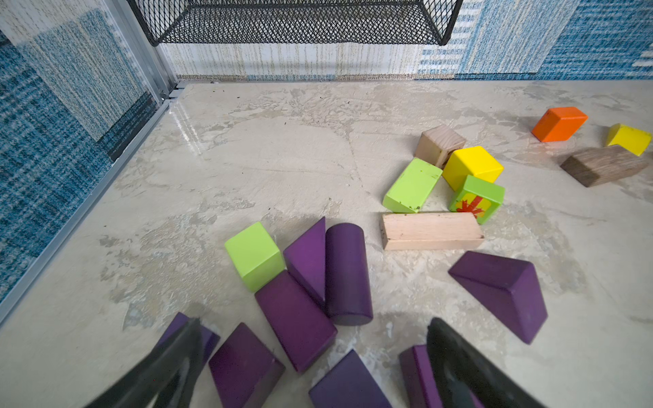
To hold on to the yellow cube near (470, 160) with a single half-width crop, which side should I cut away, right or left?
left
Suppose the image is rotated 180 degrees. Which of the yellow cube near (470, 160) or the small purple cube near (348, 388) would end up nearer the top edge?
the small purple cube
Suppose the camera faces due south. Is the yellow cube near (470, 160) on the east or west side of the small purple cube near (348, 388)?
west
